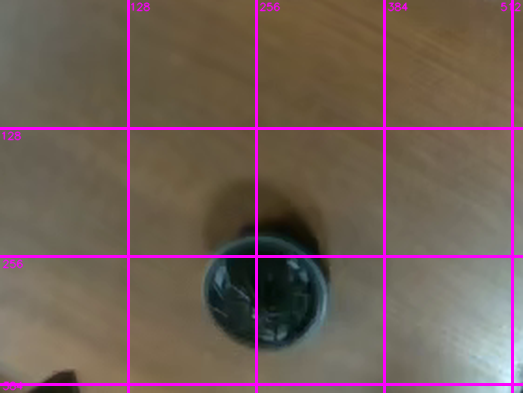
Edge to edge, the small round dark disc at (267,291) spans 2.0 inches.
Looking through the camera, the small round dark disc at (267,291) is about 9.7 inches away.
